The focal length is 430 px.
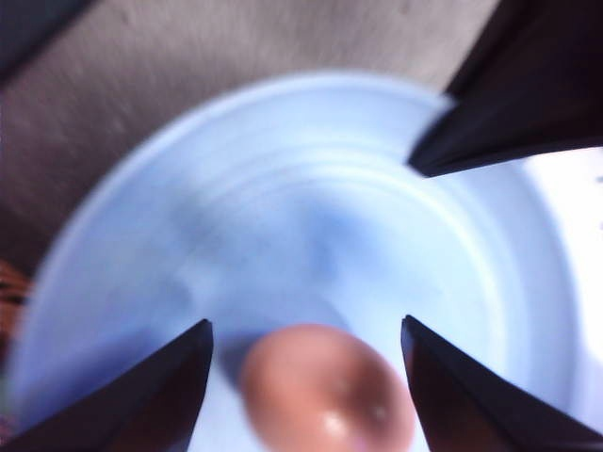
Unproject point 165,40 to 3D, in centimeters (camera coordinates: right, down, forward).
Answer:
(-9.1, -11.3, 26.3)

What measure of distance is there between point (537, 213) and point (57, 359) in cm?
18.5

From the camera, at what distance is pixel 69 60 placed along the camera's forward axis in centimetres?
25.1

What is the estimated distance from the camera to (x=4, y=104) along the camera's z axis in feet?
0.79

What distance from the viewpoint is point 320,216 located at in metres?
0.18

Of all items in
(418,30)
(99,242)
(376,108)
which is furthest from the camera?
(418,30)

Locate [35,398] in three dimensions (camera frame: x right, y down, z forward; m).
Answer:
(-0.077, 0.048, 0.119)

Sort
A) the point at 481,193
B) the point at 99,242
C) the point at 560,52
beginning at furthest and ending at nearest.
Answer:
1. the point at 481,193
2. the point at 99,242
3. the point at 560,52

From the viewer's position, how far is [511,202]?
0.600 feet

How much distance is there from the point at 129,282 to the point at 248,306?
0.154 feet

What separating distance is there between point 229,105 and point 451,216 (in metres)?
0.10

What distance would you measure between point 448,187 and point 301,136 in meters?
0.07

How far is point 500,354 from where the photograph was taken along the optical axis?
0.19 metres

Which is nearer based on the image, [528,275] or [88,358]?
[88,358]

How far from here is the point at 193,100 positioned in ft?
0.87

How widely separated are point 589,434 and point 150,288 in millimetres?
139

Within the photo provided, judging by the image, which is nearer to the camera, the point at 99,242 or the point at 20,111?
the point at 99,242

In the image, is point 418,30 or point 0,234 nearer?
point 0,234

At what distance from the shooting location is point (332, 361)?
138 mm

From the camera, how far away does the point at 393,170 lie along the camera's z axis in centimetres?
18.1

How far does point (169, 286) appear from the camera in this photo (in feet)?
0.54

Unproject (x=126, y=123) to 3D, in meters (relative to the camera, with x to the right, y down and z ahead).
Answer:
(-0.111, -0.060, 0.255)
